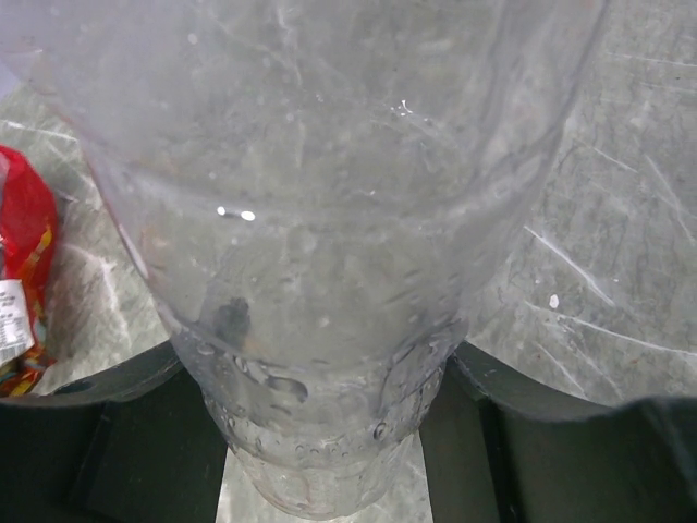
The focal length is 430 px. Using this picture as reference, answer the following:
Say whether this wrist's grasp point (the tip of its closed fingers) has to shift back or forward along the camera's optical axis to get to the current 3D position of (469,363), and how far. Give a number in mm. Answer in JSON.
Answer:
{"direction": "back", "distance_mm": 55}

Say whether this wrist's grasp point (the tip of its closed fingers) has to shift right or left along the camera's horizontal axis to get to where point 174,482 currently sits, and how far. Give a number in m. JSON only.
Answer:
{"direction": "left", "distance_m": 0.031}

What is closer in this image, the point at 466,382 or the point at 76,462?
the point at 76,462

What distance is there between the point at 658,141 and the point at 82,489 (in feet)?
1.140

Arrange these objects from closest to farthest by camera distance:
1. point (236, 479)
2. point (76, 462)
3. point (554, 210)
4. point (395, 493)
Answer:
point (76, 462)
point (395, 493)
point (236, 479)
point (554, 210)

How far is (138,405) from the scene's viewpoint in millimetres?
74

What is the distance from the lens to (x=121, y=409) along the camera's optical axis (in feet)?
0.225

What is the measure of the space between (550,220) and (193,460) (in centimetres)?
25.3

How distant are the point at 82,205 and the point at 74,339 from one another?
0.122 metres

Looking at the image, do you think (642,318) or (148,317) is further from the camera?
(148,317)

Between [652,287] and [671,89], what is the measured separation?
0.148 m

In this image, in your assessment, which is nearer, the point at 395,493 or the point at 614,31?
the point at 395,493

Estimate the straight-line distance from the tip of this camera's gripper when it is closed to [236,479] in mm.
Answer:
167

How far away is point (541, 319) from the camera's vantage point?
0.832 ft

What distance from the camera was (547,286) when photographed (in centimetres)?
26.0

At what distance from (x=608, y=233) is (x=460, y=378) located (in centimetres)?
22.7

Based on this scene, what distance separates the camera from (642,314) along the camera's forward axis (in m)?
0.243

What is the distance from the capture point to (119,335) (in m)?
0.311

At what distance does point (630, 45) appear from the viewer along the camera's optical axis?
312 mm

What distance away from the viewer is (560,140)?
0.301 m

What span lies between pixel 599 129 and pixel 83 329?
1.317 feet

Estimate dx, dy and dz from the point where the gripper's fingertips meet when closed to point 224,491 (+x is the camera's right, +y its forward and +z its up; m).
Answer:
(-0.068, 0.105, -0.119)

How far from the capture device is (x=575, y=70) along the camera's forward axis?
306 millimetres

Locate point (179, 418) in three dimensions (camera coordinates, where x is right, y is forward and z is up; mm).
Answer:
(-37, 92, -34)

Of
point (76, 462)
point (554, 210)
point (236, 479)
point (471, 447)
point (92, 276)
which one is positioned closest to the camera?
point (76, 462)

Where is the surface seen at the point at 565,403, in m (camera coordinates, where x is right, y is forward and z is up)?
(0.036, 0.069, -0.023)

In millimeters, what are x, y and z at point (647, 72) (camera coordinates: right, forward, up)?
(214, 300, 137)
